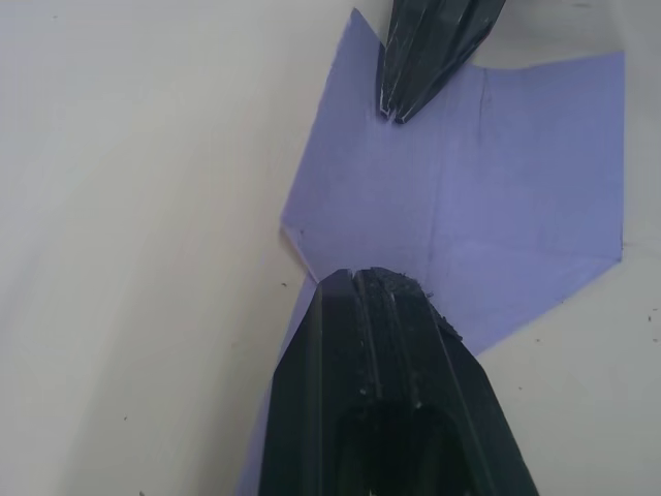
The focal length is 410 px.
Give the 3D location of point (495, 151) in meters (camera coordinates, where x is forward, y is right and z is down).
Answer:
(0.114, 0.046, -0.026)

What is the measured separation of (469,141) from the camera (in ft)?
0.382

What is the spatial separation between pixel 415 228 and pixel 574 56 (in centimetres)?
8.7

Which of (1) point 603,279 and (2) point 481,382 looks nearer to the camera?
(2) point 481,382

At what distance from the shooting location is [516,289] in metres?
0.095

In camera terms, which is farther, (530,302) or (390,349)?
(530,302)

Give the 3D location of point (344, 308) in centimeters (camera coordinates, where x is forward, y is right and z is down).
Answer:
(6.8, 0.2, 1.1)

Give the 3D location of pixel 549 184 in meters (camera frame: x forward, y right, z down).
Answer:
(0.107, 0.057, -0.016)

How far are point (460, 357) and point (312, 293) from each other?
0.154 feet

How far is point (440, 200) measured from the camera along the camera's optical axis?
109 millimetres

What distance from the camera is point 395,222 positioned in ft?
0.351

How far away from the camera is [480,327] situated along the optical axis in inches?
3.65

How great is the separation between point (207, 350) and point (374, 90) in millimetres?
88

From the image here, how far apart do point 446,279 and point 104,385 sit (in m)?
0.084

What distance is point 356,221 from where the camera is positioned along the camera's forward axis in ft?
0.348

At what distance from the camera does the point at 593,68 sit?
0.127 meters

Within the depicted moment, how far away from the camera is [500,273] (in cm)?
9.7

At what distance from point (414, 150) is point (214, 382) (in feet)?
0.263

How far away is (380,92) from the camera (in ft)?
0.403

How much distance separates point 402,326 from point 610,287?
0.066 meters
